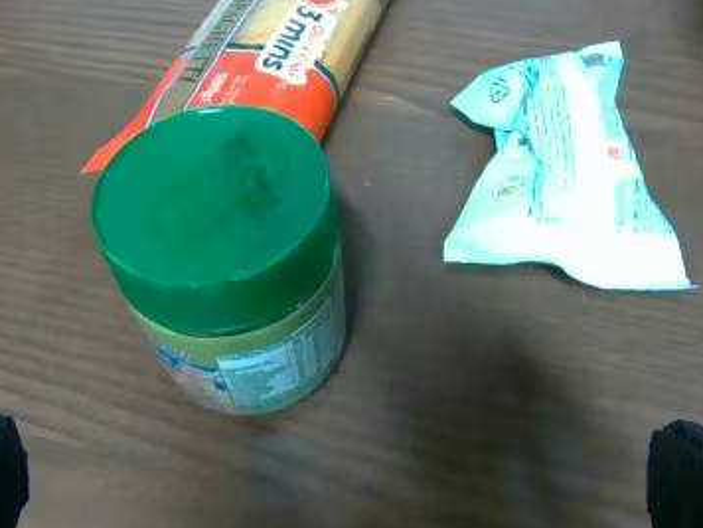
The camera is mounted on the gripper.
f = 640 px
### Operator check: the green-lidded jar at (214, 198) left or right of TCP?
left

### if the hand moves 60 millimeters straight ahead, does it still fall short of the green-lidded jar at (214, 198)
yes

